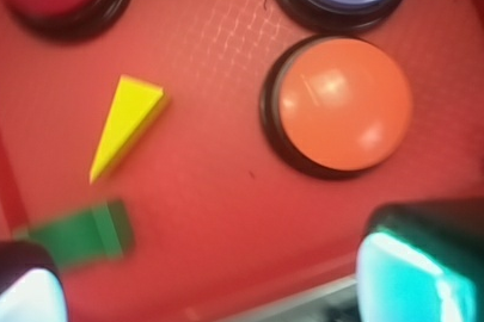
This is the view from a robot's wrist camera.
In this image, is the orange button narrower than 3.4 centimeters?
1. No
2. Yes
1
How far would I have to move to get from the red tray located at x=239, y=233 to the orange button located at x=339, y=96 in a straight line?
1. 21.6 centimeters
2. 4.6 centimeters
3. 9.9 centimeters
3
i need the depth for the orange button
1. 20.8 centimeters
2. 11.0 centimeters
1
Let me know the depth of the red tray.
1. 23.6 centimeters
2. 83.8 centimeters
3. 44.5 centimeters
1
